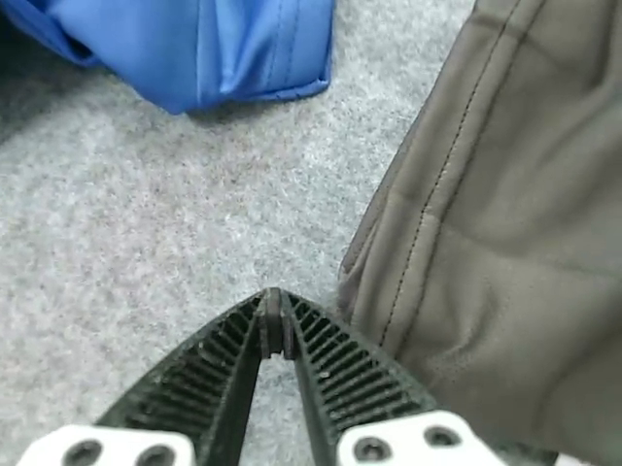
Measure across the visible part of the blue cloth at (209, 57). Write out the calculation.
Real span ≈ 8.8 cm
Opposite edges: (62, 57), (330, 57)
Span in pixels = 330 − 62 = 268 px
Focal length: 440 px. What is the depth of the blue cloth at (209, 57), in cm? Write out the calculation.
Depth = focal length × real span ÷ span in pixels = 440 × 8.8 ÷ 268 = 14.4 cm
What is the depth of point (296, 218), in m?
0.144
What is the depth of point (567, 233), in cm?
12.6
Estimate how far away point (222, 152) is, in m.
0.150
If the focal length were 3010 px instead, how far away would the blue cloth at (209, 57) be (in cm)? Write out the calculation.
Depth = focal length × real span ÷ span in pixels = 3010 × 8.8 ÷ 268 = 98.8 cm
